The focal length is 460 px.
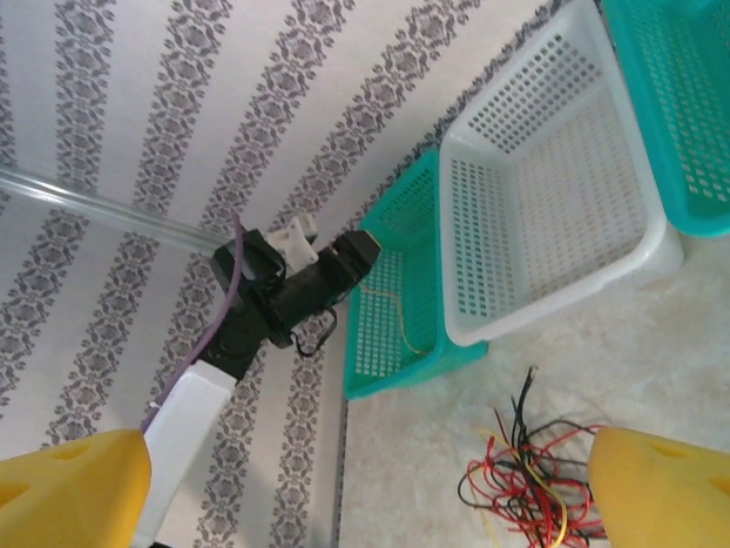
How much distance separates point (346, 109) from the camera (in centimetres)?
72.4

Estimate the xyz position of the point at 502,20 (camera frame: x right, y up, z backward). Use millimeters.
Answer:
(177, 325, -589)

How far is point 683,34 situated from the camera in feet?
1.503

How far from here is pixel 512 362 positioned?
579 millimetres

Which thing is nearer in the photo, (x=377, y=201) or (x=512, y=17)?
(x=512, y=17)

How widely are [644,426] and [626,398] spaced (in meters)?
0.030

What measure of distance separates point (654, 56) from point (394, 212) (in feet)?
1.571

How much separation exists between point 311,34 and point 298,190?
31.7 cm

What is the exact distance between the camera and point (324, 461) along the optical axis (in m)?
0.949

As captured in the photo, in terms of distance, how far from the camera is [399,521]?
683 millimetres

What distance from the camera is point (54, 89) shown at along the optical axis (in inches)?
28.24

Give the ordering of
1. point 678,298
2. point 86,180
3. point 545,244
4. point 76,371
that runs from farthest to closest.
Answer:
point 86,180 → point 76,371 → point 545,244 → point 678,298

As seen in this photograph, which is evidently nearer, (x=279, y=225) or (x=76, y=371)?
(x=76, y=371)

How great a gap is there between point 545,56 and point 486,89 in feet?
0.276

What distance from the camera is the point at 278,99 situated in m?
0.715

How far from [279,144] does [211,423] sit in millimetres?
493

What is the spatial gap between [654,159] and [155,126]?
2.375ft

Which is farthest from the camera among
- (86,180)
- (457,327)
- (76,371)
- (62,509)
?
(86,180)

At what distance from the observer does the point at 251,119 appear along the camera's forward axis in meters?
0.750

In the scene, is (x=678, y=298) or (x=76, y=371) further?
(x=76, y=371)

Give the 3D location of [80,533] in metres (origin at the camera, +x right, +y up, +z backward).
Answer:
(-0.045, -0.041, -0.073)

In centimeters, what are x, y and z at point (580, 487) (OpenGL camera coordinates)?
(20.7, -20.6, -43.8)

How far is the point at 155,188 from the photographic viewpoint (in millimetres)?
899
